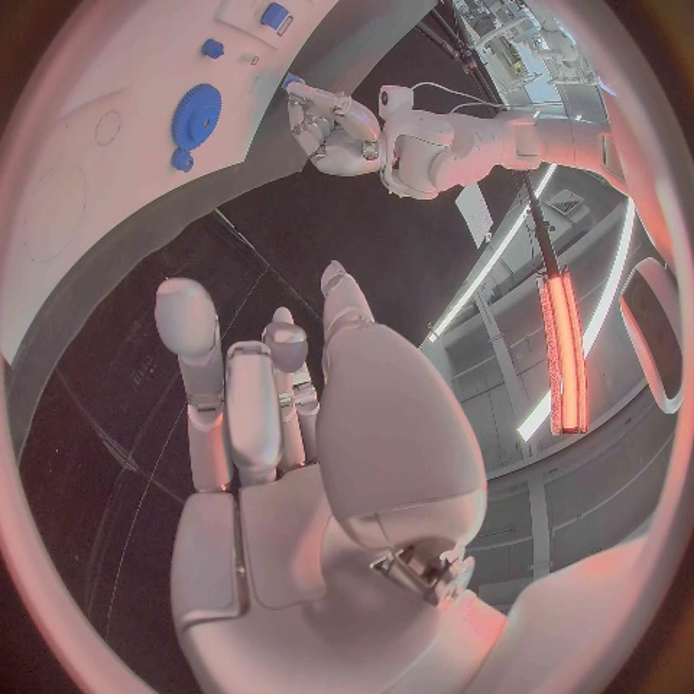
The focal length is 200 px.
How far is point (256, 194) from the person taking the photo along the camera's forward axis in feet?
2.444

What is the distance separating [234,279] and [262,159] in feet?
1.773

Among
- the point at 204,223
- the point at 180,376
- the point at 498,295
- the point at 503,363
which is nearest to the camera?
the point at 180,376

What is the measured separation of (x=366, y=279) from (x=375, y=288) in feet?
0.213

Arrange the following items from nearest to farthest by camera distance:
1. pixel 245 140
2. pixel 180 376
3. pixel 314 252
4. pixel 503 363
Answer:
pixel 245 140 → pixel 180 376 → pixel 314 252 → pixel 503 363

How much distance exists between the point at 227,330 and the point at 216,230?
1.257 ft

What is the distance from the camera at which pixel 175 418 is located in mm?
500

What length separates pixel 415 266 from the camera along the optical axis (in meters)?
1.021

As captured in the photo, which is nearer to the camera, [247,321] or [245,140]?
[245,140]

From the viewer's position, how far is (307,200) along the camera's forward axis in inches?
31.67

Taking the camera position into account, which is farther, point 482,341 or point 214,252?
point 482,341

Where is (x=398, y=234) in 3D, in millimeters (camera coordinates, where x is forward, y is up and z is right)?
(935, 467, 304)

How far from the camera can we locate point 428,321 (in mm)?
1184

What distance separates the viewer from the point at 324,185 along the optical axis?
78.6 centimetres

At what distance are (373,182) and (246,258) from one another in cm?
67.4

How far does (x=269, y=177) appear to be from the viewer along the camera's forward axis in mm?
418

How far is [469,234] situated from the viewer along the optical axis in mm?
969

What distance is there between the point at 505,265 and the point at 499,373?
136.4cm

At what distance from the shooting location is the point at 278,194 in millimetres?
768

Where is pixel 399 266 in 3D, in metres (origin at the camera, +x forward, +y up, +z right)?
(1.009, 0.349, 0.326)

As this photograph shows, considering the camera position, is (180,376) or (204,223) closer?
(180,376)

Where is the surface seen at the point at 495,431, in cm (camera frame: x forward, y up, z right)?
(204.8, -92.4, 209.0)

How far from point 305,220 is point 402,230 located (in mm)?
498
